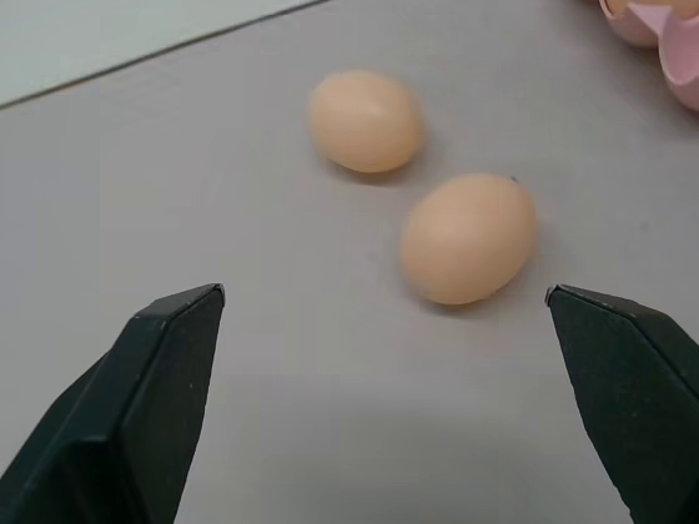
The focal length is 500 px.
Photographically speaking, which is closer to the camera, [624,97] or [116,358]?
[116,358]

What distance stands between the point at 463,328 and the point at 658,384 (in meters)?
0.084

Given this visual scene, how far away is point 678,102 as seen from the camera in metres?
0.191

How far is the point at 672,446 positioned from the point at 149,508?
71 mm

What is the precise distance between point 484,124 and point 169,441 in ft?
0.568

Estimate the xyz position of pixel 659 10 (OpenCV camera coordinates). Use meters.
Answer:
(0.114, -0.092, 0.183)

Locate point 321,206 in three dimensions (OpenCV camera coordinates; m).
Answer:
(-0.011, -0.021, 0.190)

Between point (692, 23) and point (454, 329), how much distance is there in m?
0.144

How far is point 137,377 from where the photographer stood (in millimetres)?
63

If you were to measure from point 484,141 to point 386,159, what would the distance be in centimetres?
4.2

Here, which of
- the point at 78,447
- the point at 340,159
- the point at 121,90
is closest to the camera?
the point at 78,447

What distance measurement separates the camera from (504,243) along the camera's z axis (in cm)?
14.2

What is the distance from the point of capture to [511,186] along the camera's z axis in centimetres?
14.8

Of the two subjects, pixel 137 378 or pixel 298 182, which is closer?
pixel 137 378

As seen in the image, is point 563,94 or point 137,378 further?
point 563,94

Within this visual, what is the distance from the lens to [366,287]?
167mm

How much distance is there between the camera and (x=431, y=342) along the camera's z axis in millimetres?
152

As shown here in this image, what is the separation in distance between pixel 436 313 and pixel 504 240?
33 mm

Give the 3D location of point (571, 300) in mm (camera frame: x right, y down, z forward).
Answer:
(43, 7, 96)

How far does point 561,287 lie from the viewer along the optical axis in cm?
10.1

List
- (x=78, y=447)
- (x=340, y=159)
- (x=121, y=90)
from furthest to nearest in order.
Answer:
(x=121, y=90) > (x=340, y=159) > (x=78, y=447)

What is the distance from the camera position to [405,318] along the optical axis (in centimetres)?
15.8

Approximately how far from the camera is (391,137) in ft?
0.584
